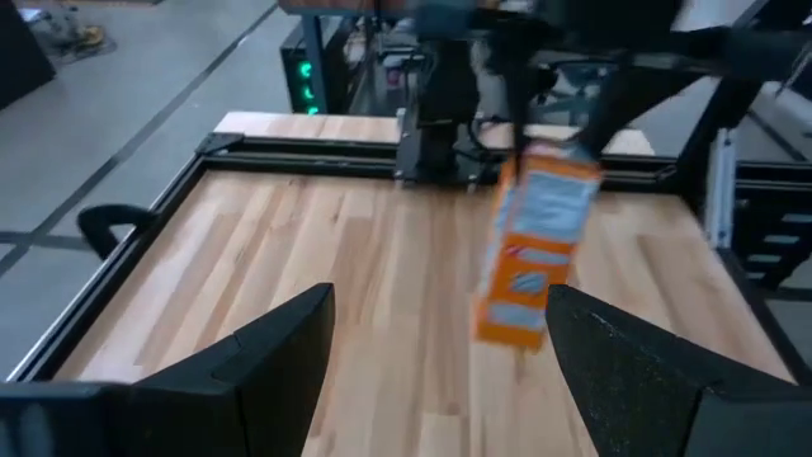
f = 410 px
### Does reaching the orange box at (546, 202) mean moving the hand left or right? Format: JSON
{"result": "right"}

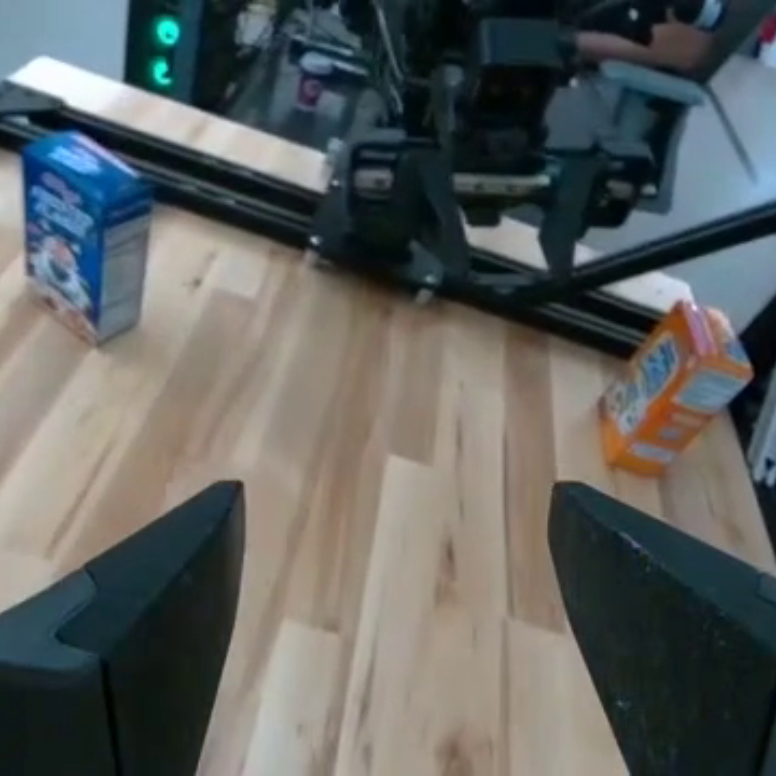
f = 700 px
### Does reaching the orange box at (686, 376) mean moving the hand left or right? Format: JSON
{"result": "right"}

